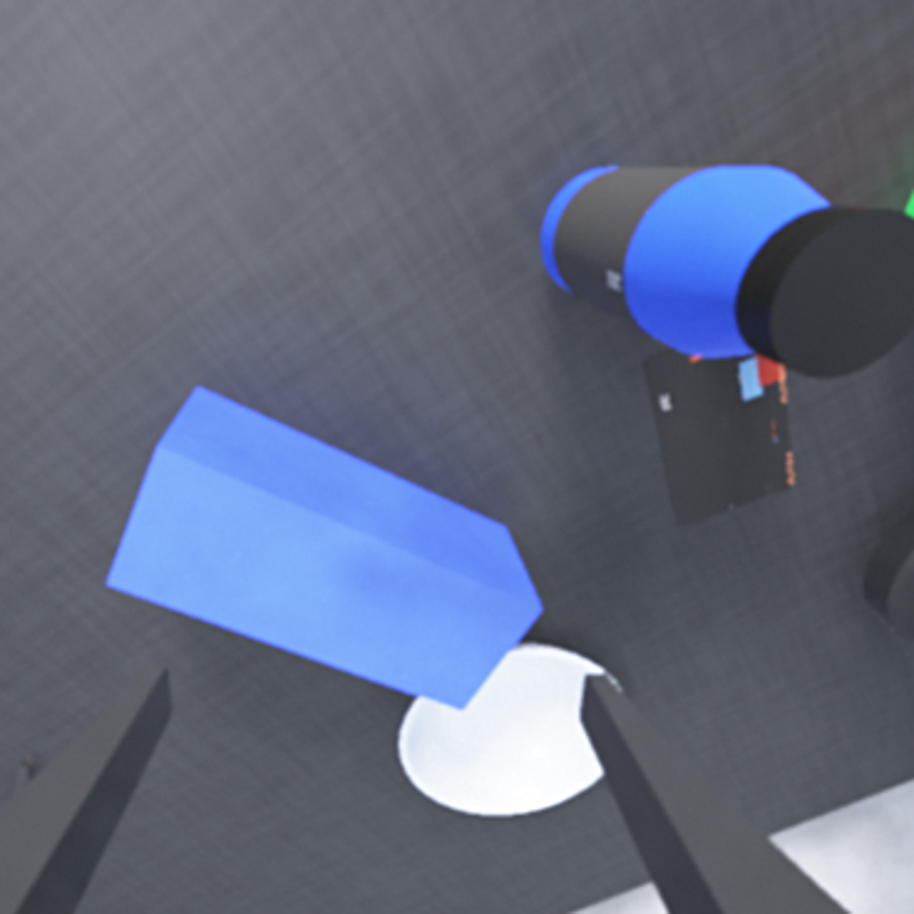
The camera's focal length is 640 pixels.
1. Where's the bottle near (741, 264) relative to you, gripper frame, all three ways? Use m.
right: 0.075, up: 0.085, forward: 0.028
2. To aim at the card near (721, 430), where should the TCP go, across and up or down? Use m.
right: 0.150, up: 0.025
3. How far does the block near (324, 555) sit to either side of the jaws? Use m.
left: 0.019
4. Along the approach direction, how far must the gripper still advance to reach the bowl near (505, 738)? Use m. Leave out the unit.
0.187
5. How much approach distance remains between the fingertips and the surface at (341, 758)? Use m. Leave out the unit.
0.189
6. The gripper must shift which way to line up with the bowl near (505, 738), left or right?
right
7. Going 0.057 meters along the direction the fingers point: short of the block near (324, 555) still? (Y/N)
Y
